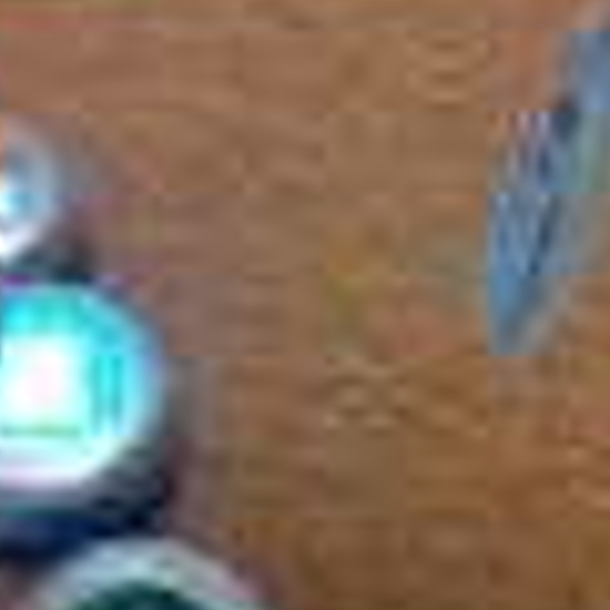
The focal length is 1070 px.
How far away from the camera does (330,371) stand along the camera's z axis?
1.058ft

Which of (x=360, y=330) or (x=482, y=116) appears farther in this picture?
(x=482, y=116)

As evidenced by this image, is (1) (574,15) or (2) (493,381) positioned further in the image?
(1) (574,15)

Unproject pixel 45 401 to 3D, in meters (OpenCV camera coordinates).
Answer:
(-0.064, 0.024, 0.263)

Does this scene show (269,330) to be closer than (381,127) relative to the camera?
Yes

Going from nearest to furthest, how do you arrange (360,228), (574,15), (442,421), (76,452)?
(76,452), (442,421), (360,228), (574,15)

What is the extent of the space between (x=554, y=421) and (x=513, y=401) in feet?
0.042

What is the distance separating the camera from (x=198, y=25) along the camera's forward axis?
0.418 metres

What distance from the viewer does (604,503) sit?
29.8cm

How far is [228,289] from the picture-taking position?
0.340 meters

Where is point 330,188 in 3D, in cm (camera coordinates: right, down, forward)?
(0.9, -4.0, 36.7)

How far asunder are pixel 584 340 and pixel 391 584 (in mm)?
101

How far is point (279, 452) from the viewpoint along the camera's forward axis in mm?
306

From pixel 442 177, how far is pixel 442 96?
0.135 ft

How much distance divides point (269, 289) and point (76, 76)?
12.5 centimetres

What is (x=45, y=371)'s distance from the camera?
0.268 m

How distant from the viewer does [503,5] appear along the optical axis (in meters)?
0.427

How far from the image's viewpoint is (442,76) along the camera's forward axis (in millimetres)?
402

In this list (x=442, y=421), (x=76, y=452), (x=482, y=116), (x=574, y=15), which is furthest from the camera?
(x=574, y=15)

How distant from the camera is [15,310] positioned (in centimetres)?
28.2

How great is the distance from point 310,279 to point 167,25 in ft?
0.451

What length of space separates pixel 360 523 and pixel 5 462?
9.7 cm

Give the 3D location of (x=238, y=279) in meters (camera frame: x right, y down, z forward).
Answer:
(-0.021, -0.008, 0.343)
